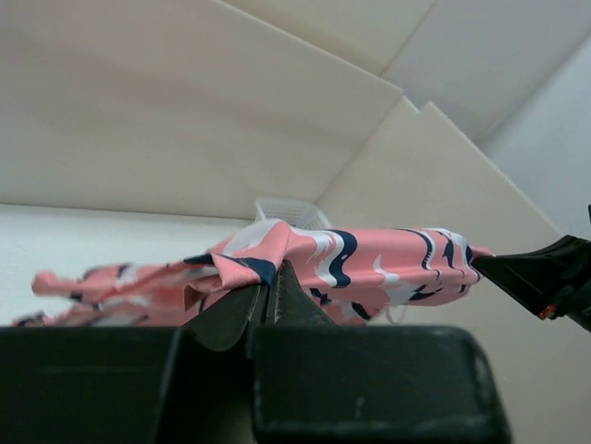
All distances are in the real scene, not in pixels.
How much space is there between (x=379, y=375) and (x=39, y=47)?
0.733m

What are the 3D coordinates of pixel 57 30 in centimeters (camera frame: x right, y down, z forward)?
(-37.0, -29.8, 56.0)

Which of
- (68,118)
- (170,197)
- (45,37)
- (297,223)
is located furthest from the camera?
(297,223)

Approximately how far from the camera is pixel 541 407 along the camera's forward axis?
760 millimetres

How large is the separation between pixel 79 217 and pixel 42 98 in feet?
0.989

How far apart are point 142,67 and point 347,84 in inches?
18.80

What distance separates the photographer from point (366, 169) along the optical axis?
1092 mm

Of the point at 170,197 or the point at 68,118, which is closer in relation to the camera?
the point at 68,118

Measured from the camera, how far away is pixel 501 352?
820 millimetres

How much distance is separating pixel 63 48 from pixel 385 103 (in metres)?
0.757

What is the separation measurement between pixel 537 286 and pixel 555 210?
0.731 metres

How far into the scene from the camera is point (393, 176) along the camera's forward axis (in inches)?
40.27

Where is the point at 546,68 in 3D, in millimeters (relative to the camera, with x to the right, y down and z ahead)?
(743, -453, 1101)

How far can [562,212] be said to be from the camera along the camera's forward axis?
1004 mm

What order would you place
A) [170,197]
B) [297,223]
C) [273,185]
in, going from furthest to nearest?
[297,223]
[273,185]
[170,197]

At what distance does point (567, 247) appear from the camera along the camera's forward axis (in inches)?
16.92

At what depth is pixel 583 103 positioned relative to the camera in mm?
1017

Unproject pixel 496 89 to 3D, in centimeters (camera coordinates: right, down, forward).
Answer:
(62.1, -40.8, 114.5)

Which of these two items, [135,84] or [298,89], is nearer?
[135,84]

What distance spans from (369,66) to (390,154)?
242 mm

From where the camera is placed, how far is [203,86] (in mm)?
744

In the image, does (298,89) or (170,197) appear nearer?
(298,89)

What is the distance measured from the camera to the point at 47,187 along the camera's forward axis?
772 millimetres
